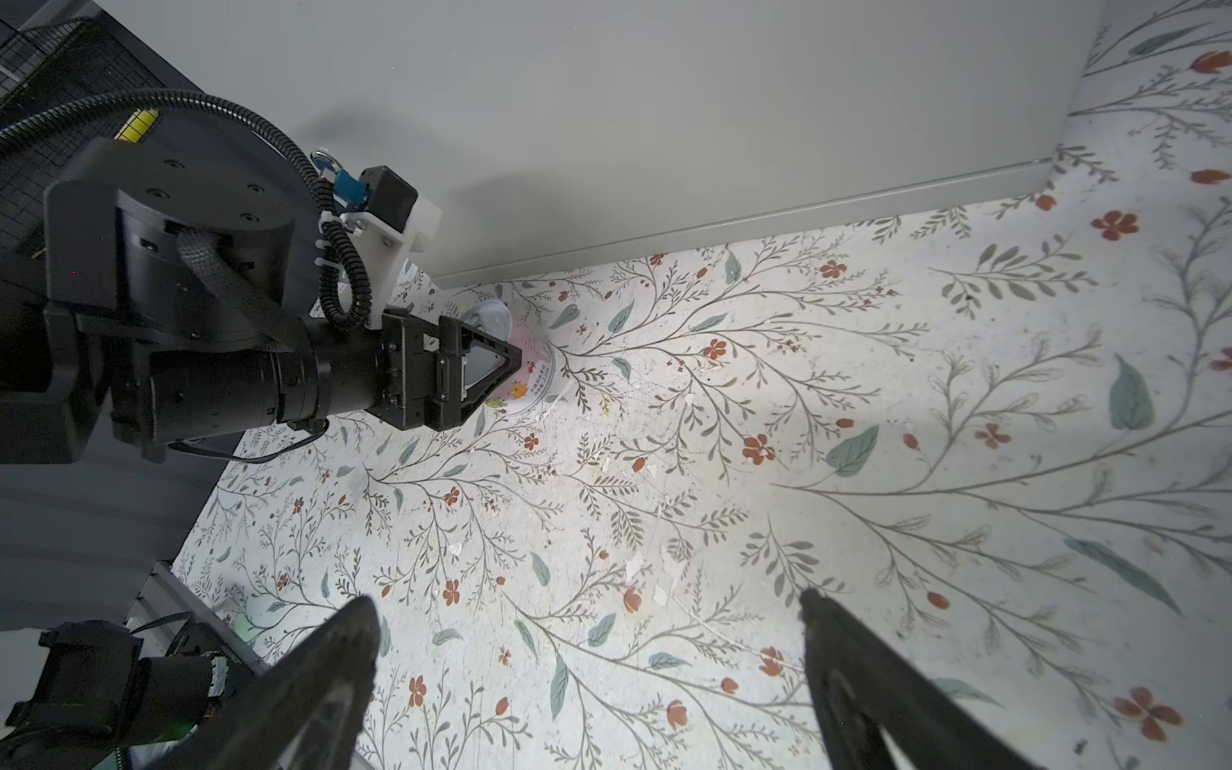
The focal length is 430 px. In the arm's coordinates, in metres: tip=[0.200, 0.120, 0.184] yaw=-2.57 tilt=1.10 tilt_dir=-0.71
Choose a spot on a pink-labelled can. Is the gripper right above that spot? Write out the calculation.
Pink-labelled can: at (528, 389)
Where the gripper would land: (753, 645)
Gap right in the image: about -0.151 m
Gap up in the image: about 0.183 m
Image right, in the arm's axes = (cos(yaw), sin(yaw)) = (cos(-2.57), sin(-2.57)) = (-0.841, -0.541)
Image up, in the arm's axes = (-sin(yaw), cos(yaw)) = (0.541, -0.841)
Move = gap right * image right + gap up * image up = -0.151 * (-0.841, -0.541) + 0.183 * (0.541, -0.841) = (0.226, -0.072) m
Goal = tip + move = (0.200, 0.120) + (0.226, -0.072) = (0.426, 0.048) m
Length of the move = sqrt(0.226^2 + (-0.072)^2) = 0.237 m
Lined up (within 0.02 m)? 0.237 >= 0.02, so no
